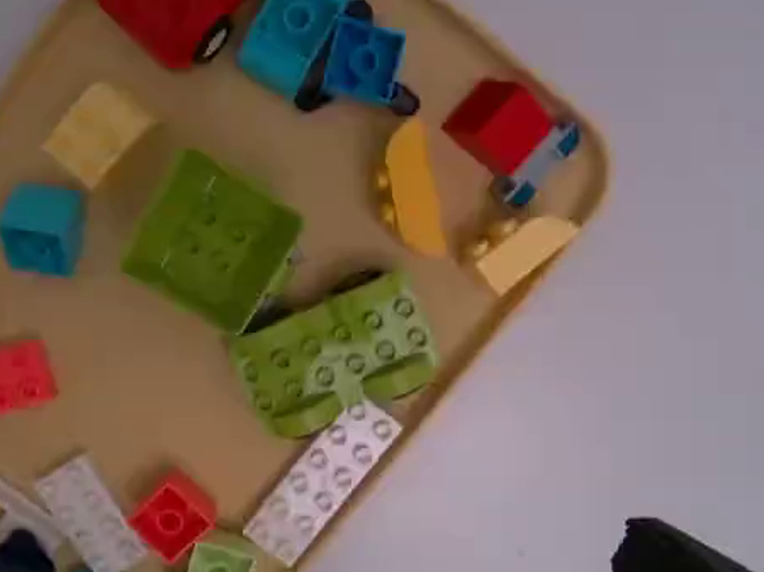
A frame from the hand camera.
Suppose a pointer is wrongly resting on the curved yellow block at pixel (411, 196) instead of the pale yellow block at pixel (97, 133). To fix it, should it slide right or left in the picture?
left

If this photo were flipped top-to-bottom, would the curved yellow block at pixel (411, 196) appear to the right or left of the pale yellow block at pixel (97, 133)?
right

